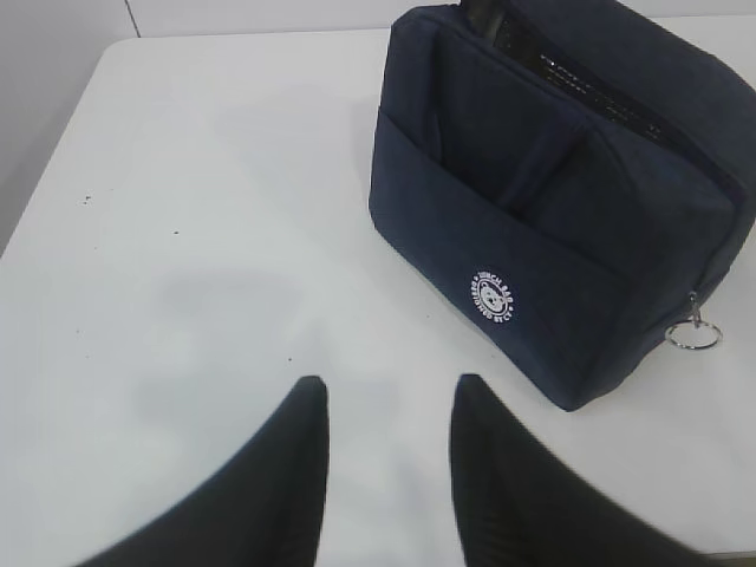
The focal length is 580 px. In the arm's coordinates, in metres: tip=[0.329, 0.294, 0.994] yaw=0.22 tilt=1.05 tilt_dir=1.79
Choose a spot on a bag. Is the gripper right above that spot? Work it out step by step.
Bag: at (555, 200)
Going straight down, the gripper lands: below the image
Offset right in the image ≈ 0.090 m
Offset up in the image ≈ 0.168 m
Image right, in the arm's axes = (cos(yaw), sin(yaw)) = (cos(0.22), sin(0.22)) = (0.976, 0.218)
Image up, in the arm's axes = (-sin(yaw), cos(yaw)) = (-0.218, 0.976)
Move = offset right × image right + offset up × image up = 0.090 × (0.976, 0.218) + 0.168 × (-0.218, 0.976) = (0.051, 0.184) m
New position = tip + move = (0.329, 0.294) + (0.051, 0.184) = (0.380, 0.478) m
Distance to move = √(0.051² + 0.184²) = 0.191 m
Lined up (within 0.02 m)? 0.191 ≥ 0.02, so no
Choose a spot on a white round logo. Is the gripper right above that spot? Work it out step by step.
White round logo: at (493, 297)
Going straight down, the gripper lands: below the image
Offset right in the image ≈ 0.068 m
Offset up in the image ≈ 0.164 m
Image right, in the arm's axes = (cos(yaw), sin(yaw)) = (cos(0.22), sin(0.22)) = (0.976, 0.218)
Image up, in the arm's axes = (-sin(yaw), cos(yaw)) = (-0.218, 0.976)
Move = offset right × image right + offset up × image up = 0.068 × (0.976, 0.218) + 0.164 × (-0.218, 0.976) = (0.031, 0.175) m
New position = tip + move = (0.329, 0.294) + (0.031, 0.175) = (0.360, 0.469) m
Distance to move = √(0.031² + 0.175²) = 0.178 m
Lined up (within 0.02 m)? 0.178 ≥ 0.02, so no
